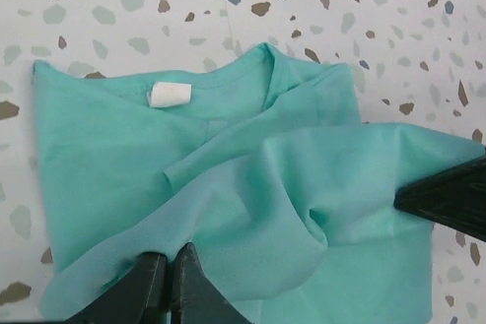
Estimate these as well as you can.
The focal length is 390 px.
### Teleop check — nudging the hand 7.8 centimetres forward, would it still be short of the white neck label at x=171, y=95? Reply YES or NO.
YES.

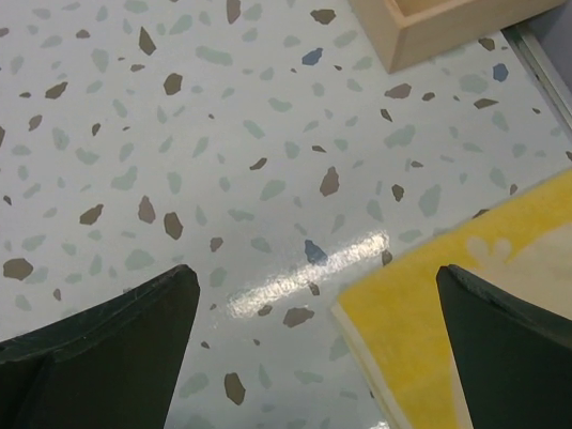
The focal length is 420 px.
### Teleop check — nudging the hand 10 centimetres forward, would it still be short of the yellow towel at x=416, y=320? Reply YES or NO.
NO.

